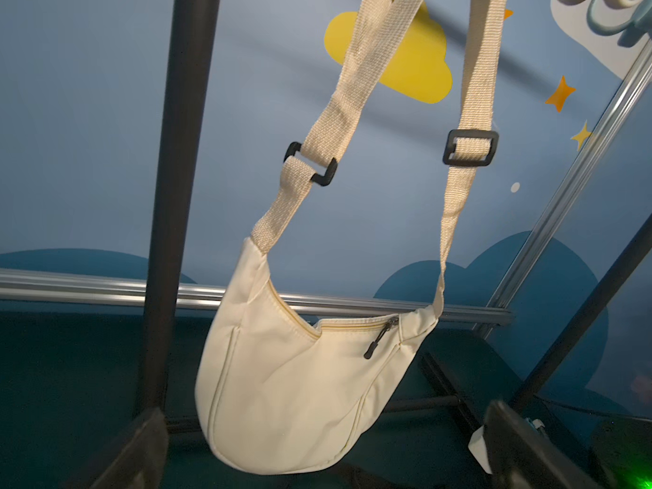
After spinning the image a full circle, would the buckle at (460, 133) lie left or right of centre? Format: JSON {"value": "right"}
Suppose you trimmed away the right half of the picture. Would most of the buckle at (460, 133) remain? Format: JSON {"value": "no"}
